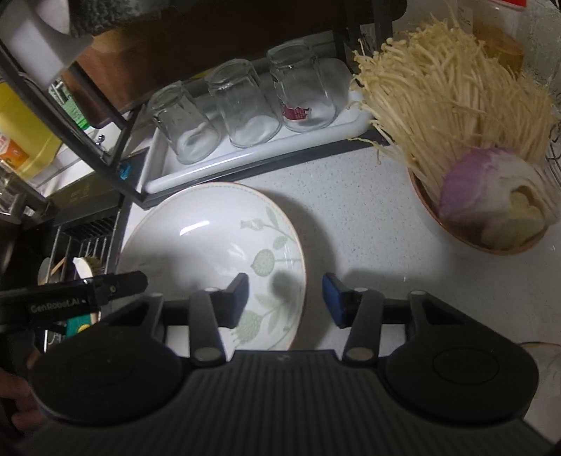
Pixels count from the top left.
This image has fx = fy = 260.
Prompt: Find the depth of the point at x=339, y=73. No need to be exact.
Response: 28 cm

Prompt: Find the depth of the point at x=437, y=246. No need to be exact.
Response: 18 cm

Prompt: Find the depth of the point at x=436, y=273. No need to be exact.
Response: 17 cm

